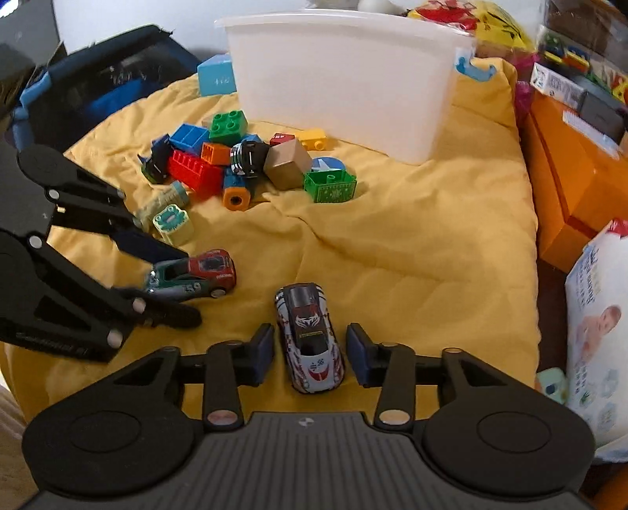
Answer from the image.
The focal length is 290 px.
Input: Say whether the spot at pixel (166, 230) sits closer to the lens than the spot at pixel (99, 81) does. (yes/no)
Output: yes
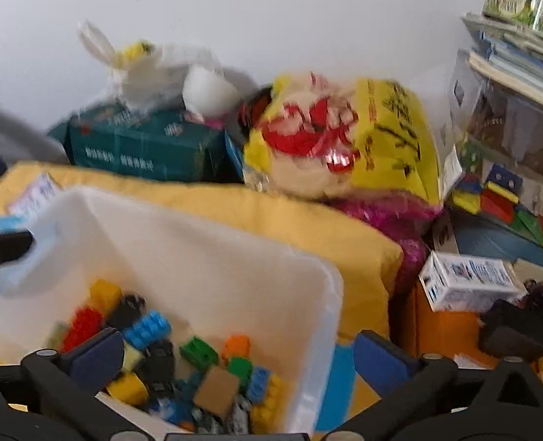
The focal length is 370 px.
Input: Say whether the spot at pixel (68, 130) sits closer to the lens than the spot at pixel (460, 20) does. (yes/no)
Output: no
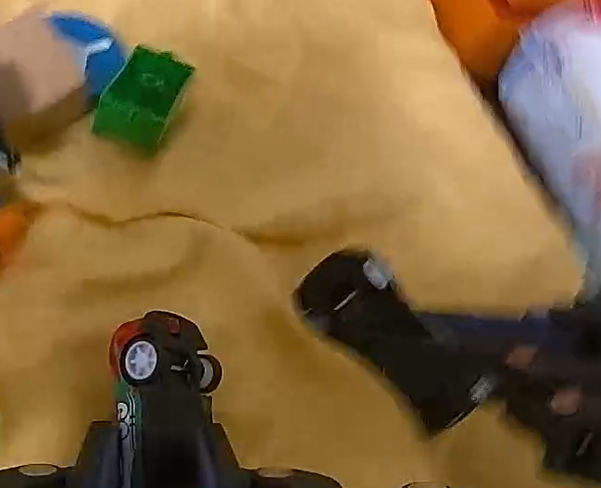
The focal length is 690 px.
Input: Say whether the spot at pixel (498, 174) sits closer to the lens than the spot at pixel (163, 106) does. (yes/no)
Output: no
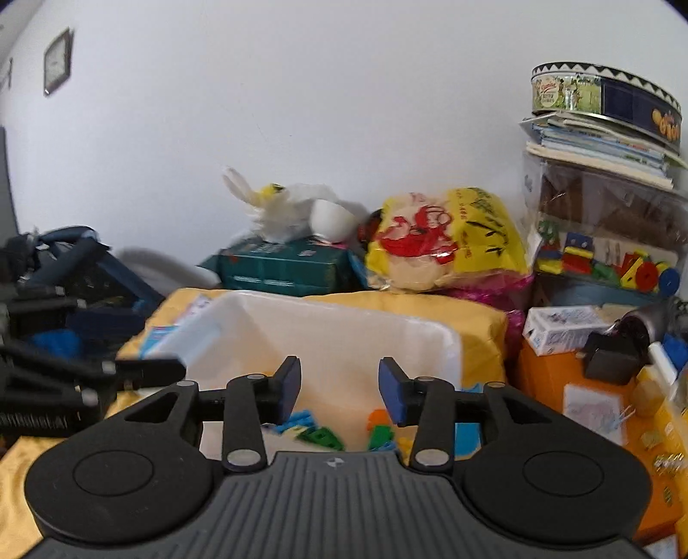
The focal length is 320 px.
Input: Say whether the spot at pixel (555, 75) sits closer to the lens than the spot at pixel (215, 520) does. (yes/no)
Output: no
